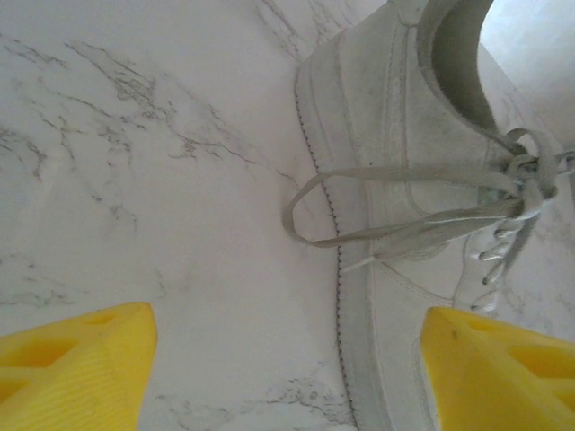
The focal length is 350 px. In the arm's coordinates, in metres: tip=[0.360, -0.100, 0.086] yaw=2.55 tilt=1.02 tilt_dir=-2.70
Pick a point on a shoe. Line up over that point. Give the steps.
Shoe: at (437, 197)
Going straight down, the gripper lands at: (175, 322)
Gap right in the image: about 0.092 m
Gap up in the image: about 0.060 m
Image right, in the arm's axes = (cos(yaw), sin(yaw)) = (cos(2.55), sin(2.55)) = (-0.830, 0.558)
Image up, in the arm's axes = (-sin(yaw), cos(yaw)) = (-0.558, -0.830)
Move = gap right * image right + gap up * image up = 0.092 * (-0.830, 0.558) + 0.060 * (-0.558, -0.830) = (-0.110, 0.002) m
Goal = tip + move = (0.360, -0.100) + (-0.110, 0.002) = (0.250, -0.098) m
Length of the move = sqrt((-0.110)^2 + 0.002^2) = 0.110 m
Lined up before the move (within 0.02 m)? 0.110 >= 0.02, so no
